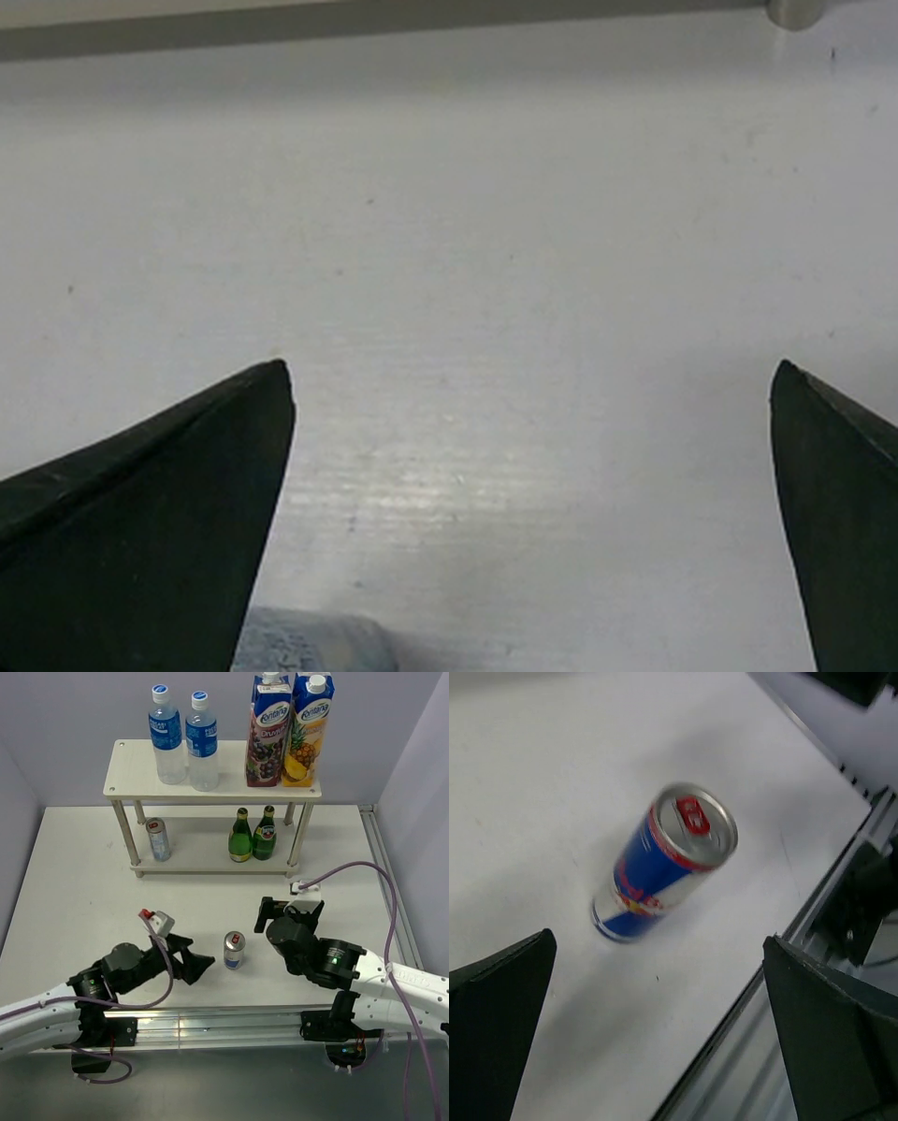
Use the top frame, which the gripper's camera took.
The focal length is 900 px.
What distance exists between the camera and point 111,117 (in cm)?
43.7

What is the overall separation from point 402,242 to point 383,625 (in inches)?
5.87

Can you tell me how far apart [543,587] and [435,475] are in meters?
0.06

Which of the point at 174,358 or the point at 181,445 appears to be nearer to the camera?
the point at 181,445

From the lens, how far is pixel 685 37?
373 mm

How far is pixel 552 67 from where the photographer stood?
38.5 centimetres

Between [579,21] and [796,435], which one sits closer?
[796,435]

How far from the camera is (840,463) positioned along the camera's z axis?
0.11m

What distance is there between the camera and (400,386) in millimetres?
356

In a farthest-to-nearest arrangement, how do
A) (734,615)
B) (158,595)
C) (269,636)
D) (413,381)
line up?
(413,381) → (734,615) → (269,636) → (158,595)

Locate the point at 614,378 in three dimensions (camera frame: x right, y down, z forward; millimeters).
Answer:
(63, 16, 335)

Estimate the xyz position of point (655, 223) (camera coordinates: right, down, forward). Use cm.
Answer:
(8.2, -4.5, 34.9)

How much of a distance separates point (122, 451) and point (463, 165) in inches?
11.30

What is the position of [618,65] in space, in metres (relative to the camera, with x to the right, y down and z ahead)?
(0.074, -0.118, 0.377)

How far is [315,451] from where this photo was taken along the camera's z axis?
357 mm

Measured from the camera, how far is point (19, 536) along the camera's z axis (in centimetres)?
8.5

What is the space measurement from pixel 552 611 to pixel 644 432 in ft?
0.23

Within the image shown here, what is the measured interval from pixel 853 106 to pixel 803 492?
0.28 metres

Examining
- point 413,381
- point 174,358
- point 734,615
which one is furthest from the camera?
point 174,358

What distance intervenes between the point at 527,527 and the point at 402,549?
0.154ft

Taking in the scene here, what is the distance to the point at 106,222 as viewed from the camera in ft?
1.37

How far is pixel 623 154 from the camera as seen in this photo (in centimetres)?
36.3

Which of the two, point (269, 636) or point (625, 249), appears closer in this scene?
point (269, 636)
